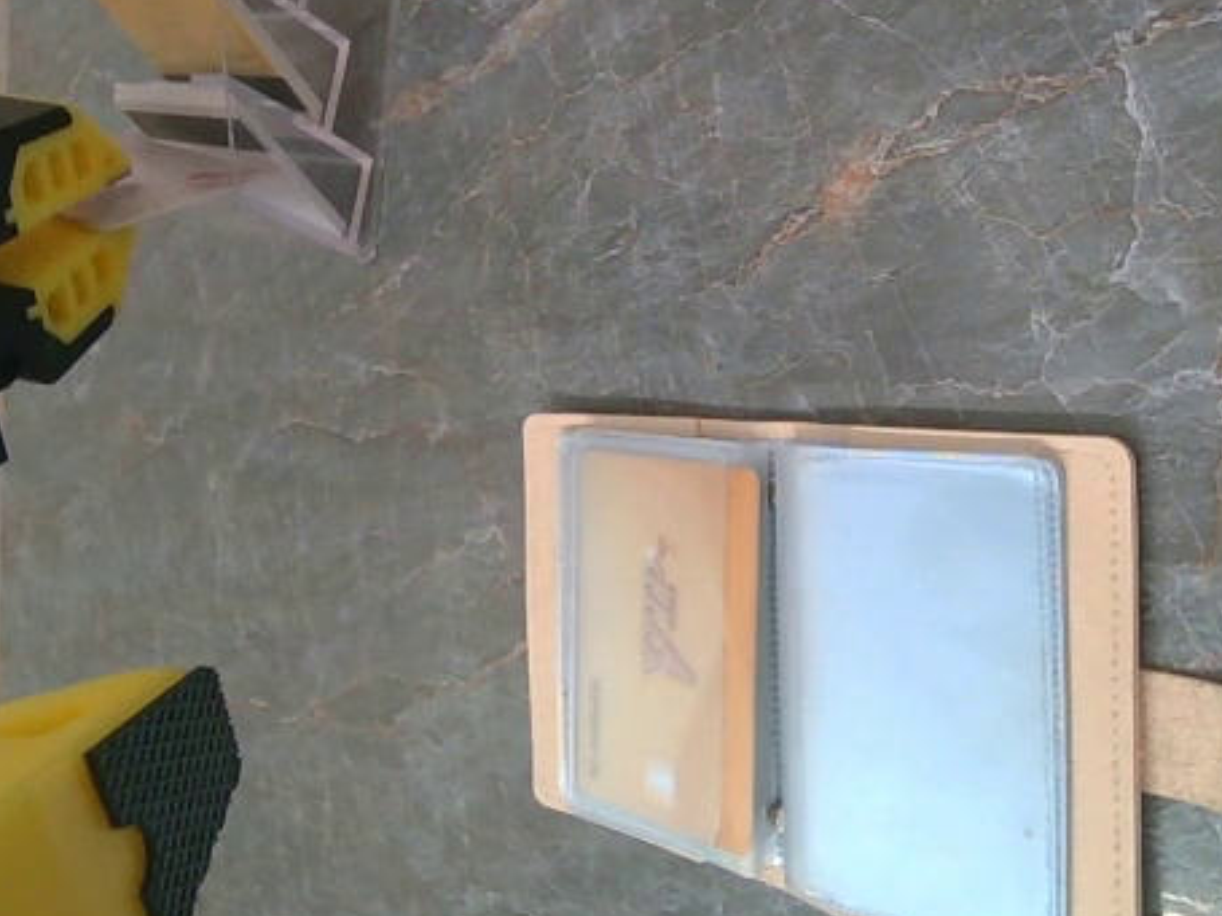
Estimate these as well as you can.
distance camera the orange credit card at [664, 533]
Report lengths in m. About 0.244 m
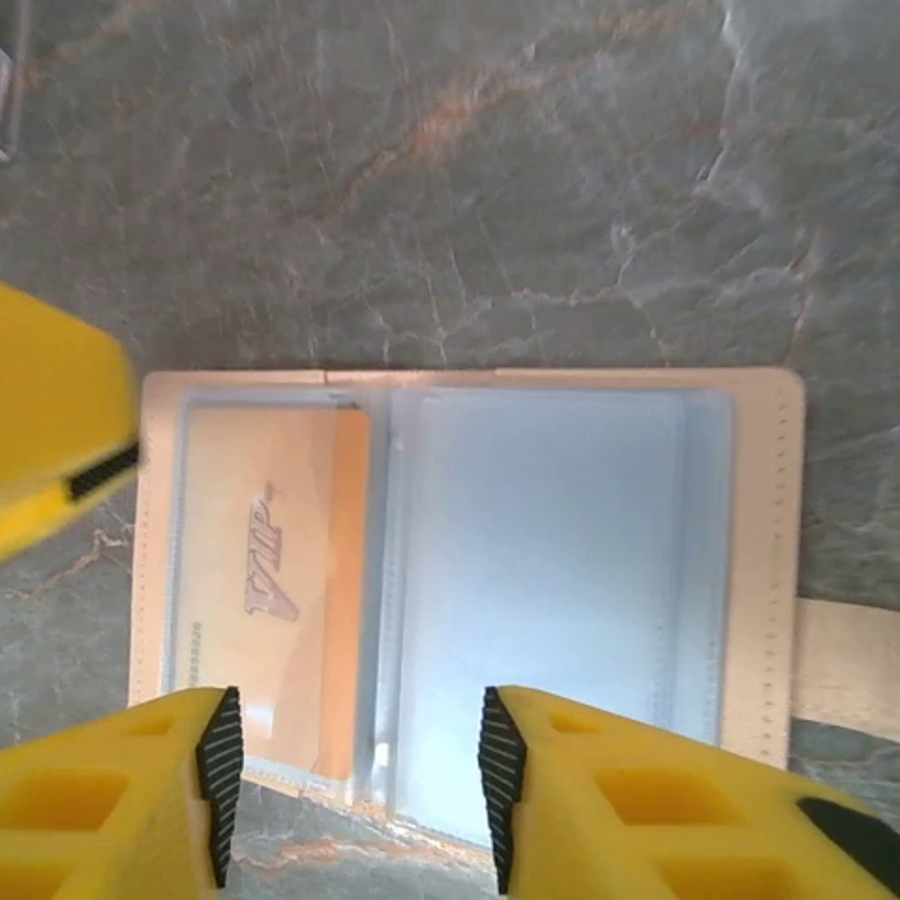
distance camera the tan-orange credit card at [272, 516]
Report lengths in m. About 0.179 m
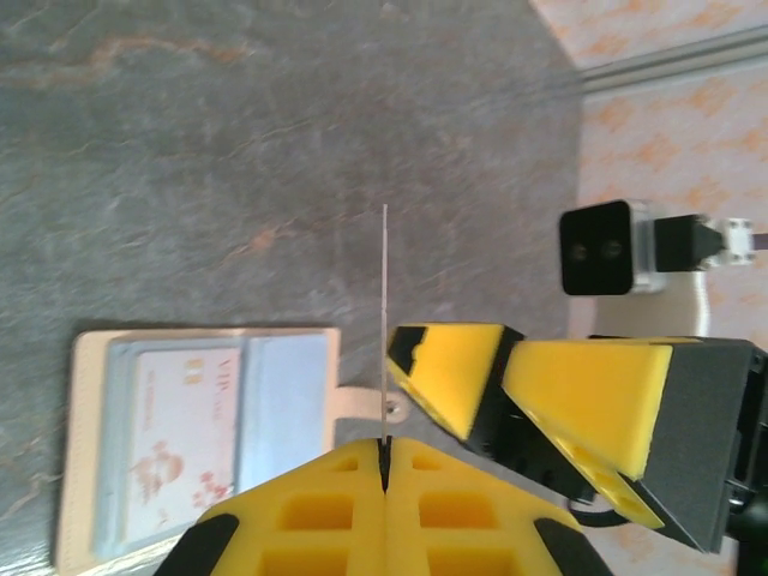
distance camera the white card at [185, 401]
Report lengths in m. About 0.230 m
